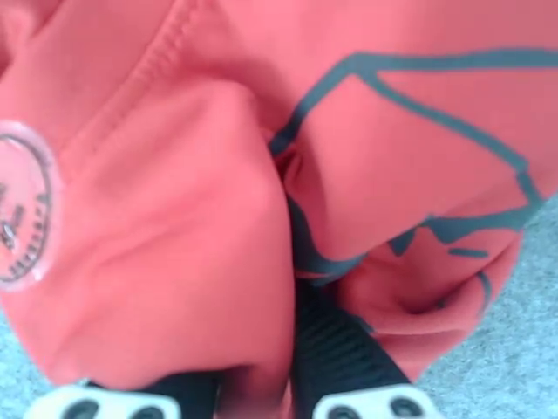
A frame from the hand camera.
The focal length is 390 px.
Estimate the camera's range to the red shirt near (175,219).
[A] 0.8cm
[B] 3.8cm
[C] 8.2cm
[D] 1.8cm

C

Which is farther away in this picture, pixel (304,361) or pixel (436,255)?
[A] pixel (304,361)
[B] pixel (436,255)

B

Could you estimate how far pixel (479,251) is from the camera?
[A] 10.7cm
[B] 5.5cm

A

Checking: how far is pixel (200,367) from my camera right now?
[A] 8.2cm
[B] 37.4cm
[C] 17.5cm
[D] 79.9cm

A

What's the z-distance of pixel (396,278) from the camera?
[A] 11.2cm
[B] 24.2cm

A

